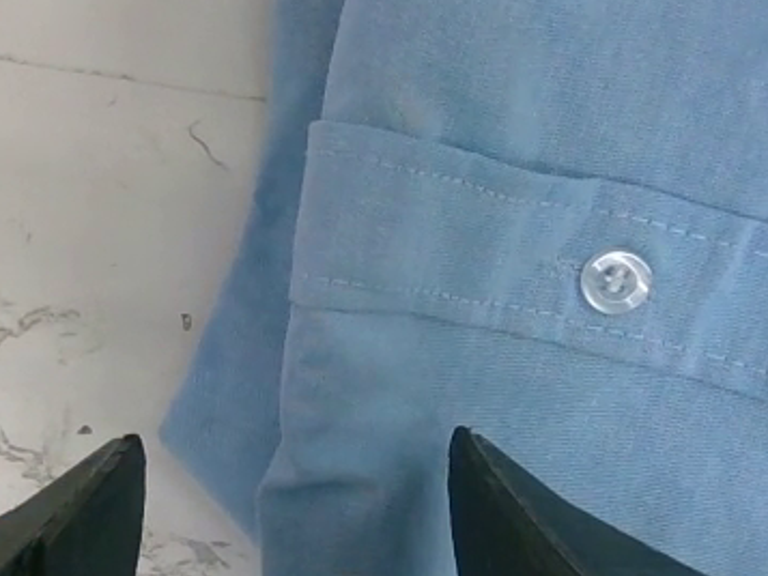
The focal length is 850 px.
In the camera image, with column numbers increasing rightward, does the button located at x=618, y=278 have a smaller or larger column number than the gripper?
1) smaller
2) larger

2

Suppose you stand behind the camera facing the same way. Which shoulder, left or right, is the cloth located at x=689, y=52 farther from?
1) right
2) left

2

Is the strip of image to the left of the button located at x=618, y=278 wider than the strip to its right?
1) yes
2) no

1

